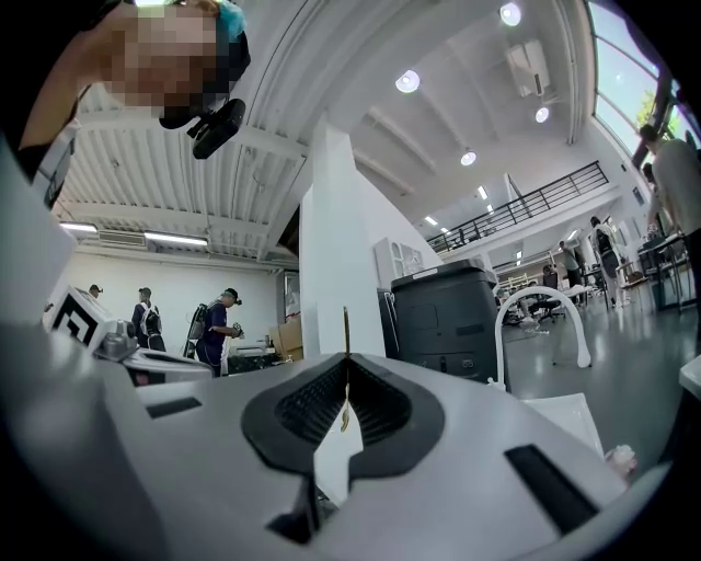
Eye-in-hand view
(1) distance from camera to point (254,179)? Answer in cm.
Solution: 174.3
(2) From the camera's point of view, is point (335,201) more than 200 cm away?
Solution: No
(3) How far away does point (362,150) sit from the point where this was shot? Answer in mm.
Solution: 4554
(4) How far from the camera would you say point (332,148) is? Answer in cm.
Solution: 99.5
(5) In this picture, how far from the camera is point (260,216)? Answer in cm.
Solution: 250.0
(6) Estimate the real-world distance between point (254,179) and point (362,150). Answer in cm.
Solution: 427.8
